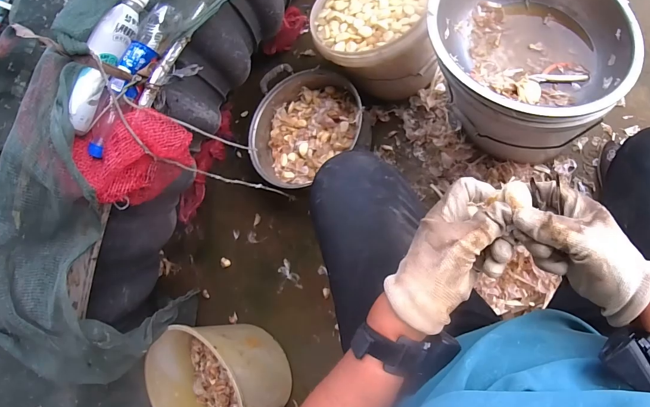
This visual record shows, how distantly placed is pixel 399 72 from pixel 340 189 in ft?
1.45

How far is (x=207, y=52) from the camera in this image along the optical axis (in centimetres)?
60.9

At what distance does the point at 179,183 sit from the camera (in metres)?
0.77

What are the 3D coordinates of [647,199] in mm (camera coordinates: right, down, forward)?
(336, -22, 279)

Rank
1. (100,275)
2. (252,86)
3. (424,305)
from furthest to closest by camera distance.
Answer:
(252,86) > (100,275) > (424,305)

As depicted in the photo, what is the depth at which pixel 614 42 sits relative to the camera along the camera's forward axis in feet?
1.30

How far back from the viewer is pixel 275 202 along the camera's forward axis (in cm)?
97.5

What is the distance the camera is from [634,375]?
184 millimetres

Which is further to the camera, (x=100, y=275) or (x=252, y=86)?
(x=252, y=86)

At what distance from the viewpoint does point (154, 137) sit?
458 millimetres

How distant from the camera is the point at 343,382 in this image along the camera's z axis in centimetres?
29.1

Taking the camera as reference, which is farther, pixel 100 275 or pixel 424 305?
pixel 100 275

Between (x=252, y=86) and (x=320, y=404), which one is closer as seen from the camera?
(x=320, y=404)

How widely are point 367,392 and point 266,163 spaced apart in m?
0.66

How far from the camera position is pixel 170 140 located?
0.48m

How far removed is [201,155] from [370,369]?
2.824 feet

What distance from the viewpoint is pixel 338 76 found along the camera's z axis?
786 mm

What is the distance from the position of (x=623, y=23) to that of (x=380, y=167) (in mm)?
431

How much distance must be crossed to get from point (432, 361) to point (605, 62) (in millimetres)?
521

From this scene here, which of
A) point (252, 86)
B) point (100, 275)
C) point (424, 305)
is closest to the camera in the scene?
point (424, 305)

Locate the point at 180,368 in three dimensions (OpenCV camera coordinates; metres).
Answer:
(-0.410, 0.407, 0.856)

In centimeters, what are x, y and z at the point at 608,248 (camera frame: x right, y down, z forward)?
(21.1, 2.6, 21.4)

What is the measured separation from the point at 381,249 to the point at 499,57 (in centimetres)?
37.6
